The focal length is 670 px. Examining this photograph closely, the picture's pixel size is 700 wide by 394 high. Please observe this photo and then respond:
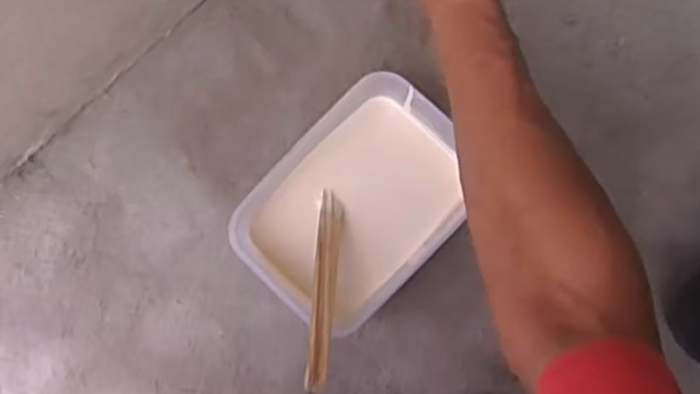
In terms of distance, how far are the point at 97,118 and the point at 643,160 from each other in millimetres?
500

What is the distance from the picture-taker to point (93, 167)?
629 millimetres

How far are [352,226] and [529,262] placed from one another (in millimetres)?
241

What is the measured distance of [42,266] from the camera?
627 mm

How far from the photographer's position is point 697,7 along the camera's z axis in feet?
2.042

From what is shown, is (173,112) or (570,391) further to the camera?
(173,112)

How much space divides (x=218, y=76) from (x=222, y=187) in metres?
0.106

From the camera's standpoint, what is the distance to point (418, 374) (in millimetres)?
620

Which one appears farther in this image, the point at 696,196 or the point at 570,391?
the point at 696,196

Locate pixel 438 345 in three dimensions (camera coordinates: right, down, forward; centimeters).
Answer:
(7.8, 13.3, 61.8)

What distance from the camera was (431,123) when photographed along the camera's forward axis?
58.3 cm

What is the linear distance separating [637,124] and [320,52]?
0.287 m

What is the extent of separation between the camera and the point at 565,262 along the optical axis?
0.368 meters

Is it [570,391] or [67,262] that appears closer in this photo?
[570,391]

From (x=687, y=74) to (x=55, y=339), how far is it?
0.632 m

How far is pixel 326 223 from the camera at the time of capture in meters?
0.578

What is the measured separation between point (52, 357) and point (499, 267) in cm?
45.2

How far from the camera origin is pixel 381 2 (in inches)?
24.71

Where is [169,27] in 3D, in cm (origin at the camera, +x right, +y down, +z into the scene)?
(-17.1, -16.1, 62.1)

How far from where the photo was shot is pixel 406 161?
59.1 centimetres

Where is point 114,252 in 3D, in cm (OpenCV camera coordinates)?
(-22.6, 5.4, 63.1)
